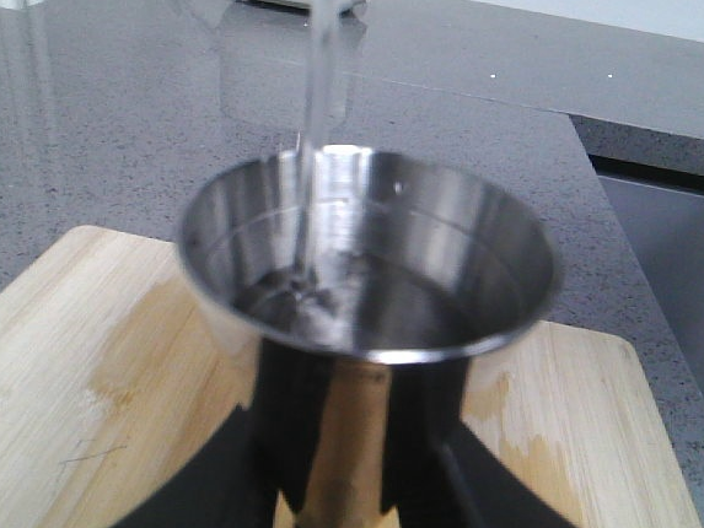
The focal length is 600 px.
Q1. Can you tell how far point (429,427) is from the camera? I need it in centimetres. No need to be exact.
A1. about 7cm

Q2. What is the distance between the camera and point (106,423)? I need it in centimetres. No need to be exact.
A2. about 21cm

Q3. Quick sanity check: point (399,149) more than 30cm out from the camera? Write 1 for yes and 0 for no.
A3. 1

Q4. Please determine whether point (285,518) is closer to the camera than point (668,274). Write 1 for yes and 0 for no.
A4. 1

Q5. Which one is farther, camera-wise: point (431,495) or point (70,235)?
A5. point (70,235)

